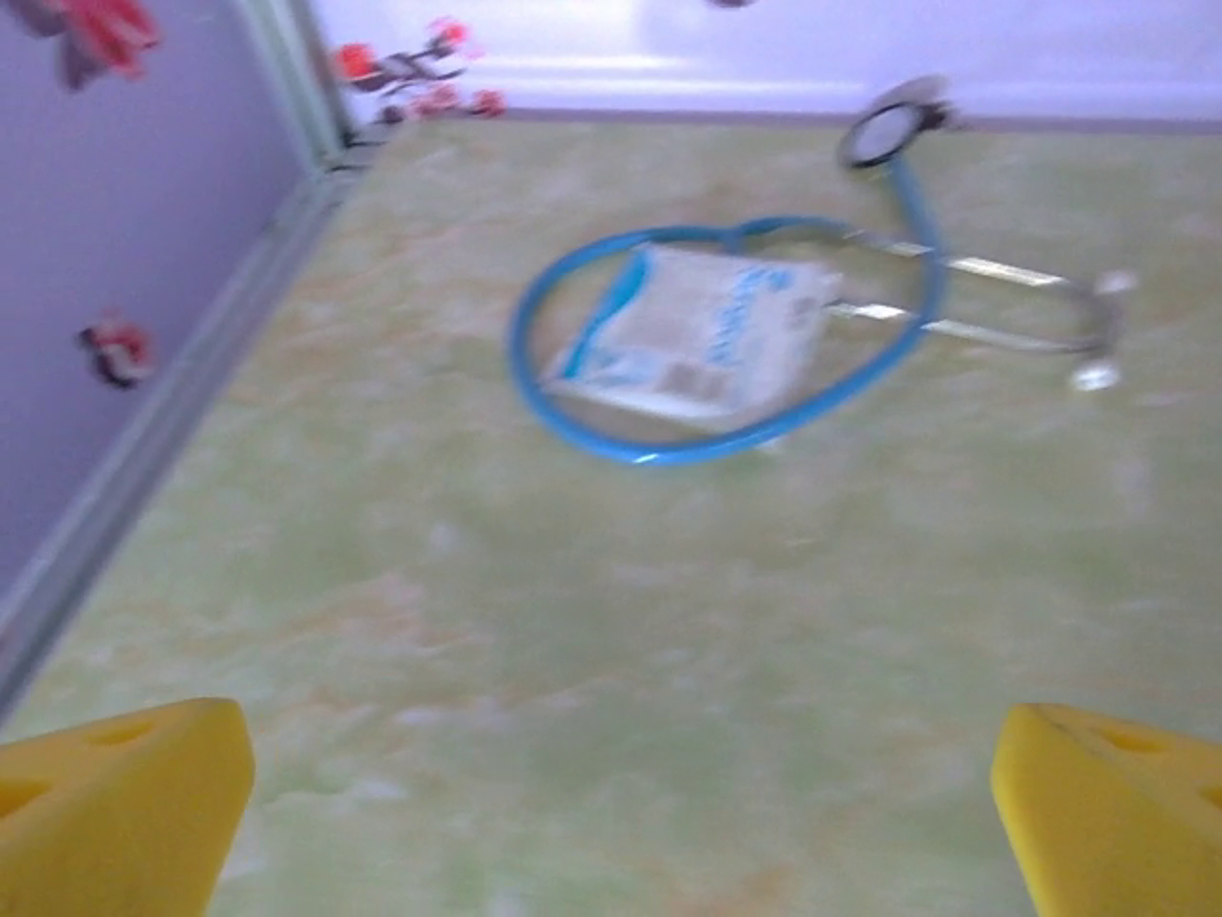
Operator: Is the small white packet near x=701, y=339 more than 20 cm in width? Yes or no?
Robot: no
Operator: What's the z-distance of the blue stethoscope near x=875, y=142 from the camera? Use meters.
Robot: 0.426 m
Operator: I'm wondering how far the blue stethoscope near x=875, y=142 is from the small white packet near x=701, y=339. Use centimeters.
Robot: 19.1 cm
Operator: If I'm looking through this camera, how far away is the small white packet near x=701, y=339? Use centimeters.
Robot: 33.6 cm
